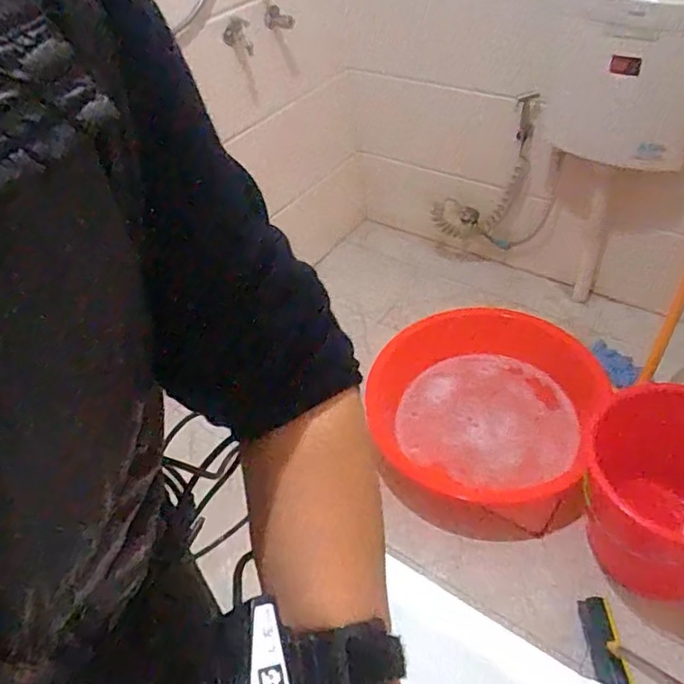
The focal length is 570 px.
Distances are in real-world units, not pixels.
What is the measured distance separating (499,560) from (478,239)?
104.6 centimetres

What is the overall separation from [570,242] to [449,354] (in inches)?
20.33

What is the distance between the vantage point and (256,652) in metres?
0.298

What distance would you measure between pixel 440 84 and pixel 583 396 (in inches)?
38.63

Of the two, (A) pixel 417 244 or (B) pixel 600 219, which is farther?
(A) pixel 417 244

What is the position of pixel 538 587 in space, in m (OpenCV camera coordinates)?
(0.421, 0.522, 1.223)

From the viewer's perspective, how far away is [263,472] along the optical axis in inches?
13.49

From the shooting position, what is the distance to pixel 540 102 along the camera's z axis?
54.82 inches

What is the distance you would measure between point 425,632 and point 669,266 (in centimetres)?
142.8

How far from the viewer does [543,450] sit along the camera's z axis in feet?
4.646

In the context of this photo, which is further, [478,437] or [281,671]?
[478,437]

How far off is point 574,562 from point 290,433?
3.629 ft

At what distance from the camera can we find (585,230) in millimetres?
1613

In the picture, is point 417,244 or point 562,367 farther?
point 417,244

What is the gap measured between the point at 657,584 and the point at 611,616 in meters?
0.111

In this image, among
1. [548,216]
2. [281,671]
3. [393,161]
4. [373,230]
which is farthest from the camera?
[373,230]

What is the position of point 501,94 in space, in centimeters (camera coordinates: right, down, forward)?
(44.9, -70.0, 154.4)

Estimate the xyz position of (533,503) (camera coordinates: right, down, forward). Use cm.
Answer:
(43.9, 36.8, 130.0)

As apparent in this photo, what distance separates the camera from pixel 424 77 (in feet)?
5.459

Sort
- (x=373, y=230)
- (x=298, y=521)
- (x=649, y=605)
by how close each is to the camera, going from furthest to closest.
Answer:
(x=373, y=230) → (x=649, y=605) → (x=298, y=521)

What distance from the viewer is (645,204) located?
142.1 cm

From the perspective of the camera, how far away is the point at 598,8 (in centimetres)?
112.6

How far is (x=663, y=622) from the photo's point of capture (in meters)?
1.088
